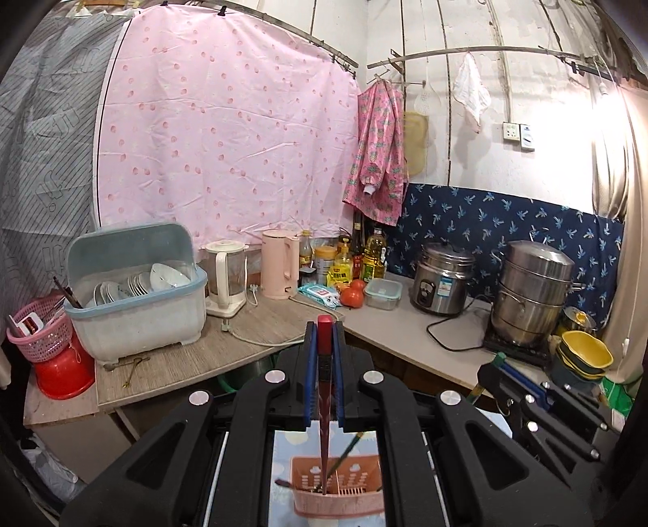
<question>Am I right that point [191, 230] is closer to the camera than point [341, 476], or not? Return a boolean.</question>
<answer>false</answer>
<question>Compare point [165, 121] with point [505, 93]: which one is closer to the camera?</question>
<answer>point [165, 121]</answer>
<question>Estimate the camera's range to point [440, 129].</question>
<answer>1105 millimeters</answer>
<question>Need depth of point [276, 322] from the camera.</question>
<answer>776 millimeters</answer>
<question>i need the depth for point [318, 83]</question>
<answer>973 millimeters</answer>
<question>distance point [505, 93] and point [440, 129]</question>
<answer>456 millimeters</answer>
